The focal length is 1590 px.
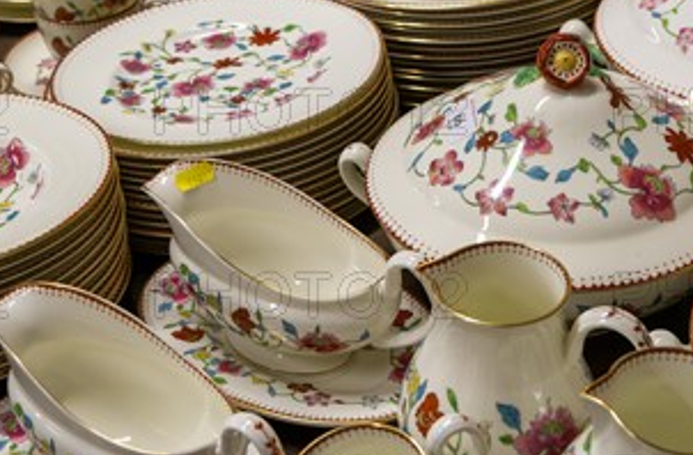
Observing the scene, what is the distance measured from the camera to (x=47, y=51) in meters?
1.64

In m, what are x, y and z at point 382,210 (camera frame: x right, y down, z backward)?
(0.03, -0.01, -1.23)

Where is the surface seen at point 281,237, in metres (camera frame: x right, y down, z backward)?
(-0.05, 0.01, -1.27)

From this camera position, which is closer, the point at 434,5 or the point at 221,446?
the point at 221,446

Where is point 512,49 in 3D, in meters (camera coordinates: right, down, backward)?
(0.16, -0.17, -1.48)

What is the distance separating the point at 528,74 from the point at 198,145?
0.97ft

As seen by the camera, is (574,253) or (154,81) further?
(154,81)

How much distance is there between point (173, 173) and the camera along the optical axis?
1237mm

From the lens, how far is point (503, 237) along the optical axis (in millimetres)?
1166

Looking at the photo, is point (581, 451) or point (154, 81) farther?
point (154, 81)

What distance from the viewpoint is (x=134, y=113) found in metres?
1.40

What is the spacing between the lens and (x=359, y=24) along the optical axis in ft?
4.84

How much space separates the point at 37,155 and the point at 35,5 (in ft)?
0.87

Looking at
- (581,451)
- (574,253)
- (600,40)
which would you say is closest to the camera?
(581,451)

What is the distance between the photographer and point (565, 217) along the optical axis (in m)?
1.16

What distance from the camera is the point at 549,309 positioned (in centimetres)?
104

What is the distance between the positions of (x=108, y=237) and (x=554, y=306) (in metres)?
0.42

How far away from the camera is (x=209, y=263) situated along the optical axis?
118 centimetres

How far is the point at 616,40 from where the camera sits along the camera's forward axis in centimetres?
137

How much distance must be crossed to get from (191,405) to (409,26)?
0.49m

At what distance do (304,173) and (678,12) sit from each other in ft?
1.14

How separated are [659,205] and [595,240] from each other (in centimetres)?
6

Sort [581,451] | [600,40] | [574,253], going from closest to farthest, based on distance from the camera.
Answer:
[581,451], [574,253], [600,40]
